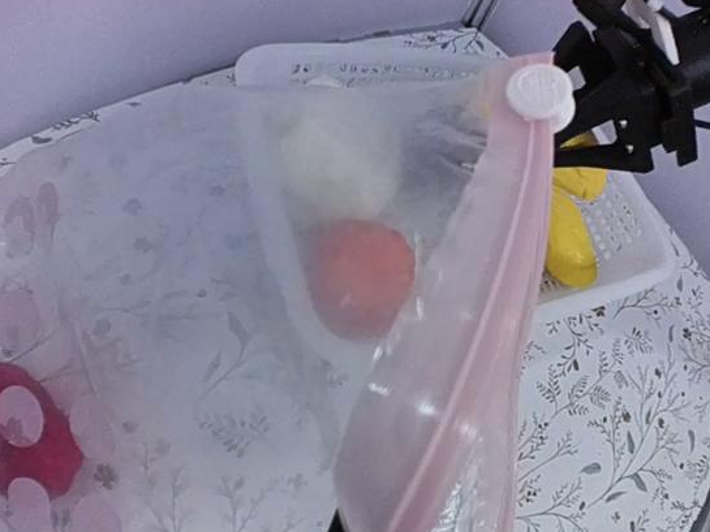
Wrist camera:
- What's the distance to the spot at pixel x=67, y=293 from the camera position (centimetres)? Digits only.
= 28.8
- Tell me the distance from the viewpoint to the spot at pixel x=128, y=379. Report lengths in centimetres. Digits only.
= 27.4
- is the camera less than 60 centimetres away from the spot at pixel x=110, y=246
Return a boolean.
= true
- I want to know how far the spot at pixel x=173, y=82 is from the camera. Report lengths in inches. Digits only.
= 17.3
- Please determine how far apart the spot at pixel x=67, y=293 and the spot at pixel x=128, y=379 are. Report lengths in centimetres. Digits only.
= 8.5
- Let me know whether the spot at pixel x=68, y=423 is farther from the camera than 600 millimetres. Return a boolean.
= false
